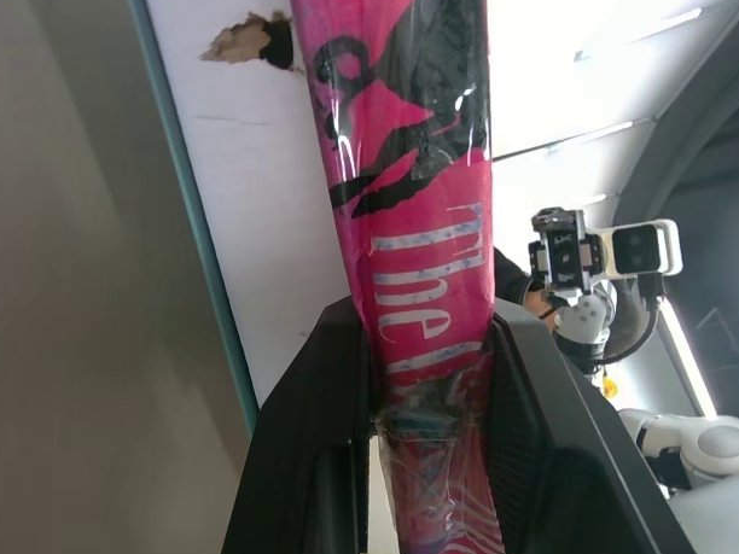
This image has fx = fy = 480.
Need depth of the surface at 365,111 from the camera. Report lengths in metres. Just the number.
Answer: 0.064
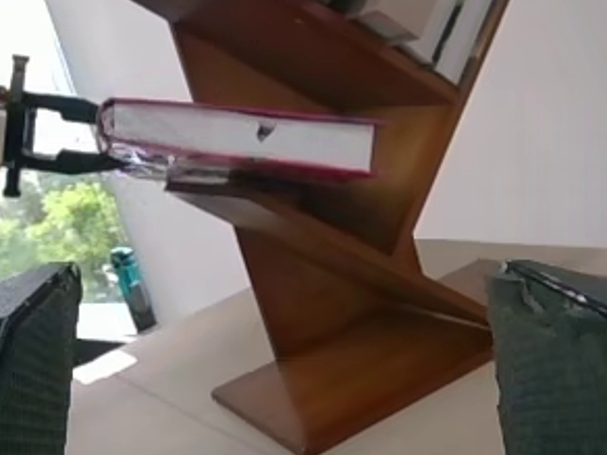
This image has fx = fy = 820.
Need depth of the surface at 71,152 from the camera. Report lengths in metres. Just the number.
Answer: 0.521
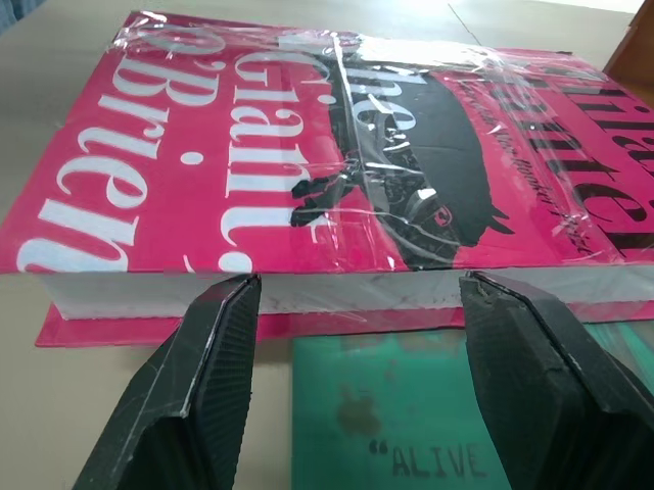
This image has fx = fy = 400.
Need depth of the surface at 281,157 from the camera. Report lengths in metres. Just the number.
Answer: 0.127
